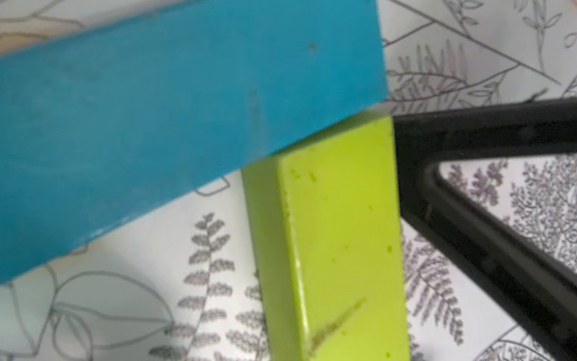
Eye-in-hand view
how far is the teal block @ <114, 128> from the point at <6, 259> in real life
Use centimetres.
Looks like 2.3 cm.
Depth to the lime green block @ <328, 264>, please. Use centimetres.
10.3 cm, roughly.
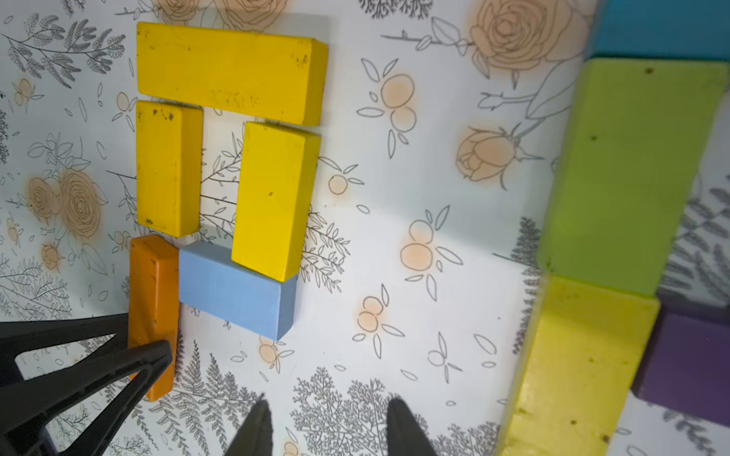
how far is the crosswise yellow block @ <227, 71> from the lime green block @ <631, 171> in real life
Use centimetres.
Looks like 14.2 cm.
Depth to the lime green block @ <631, 171>, please. Use centimetres.
10.9 cm, roughly.
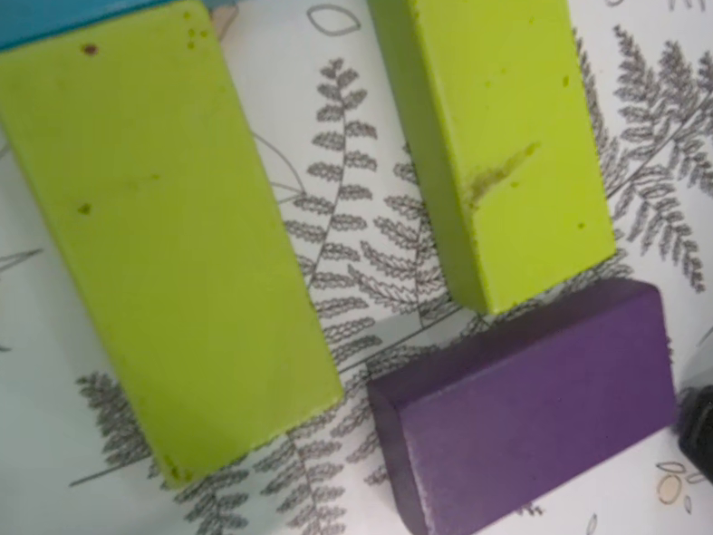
how far is the point at <116, 128> from the purple block @ <525, 414> in real life
Use centimetres.
Looks like 8.1 cm.
Depth to the point at <252, 118>, please. Use centimetres.
10.2 cm, roughly.
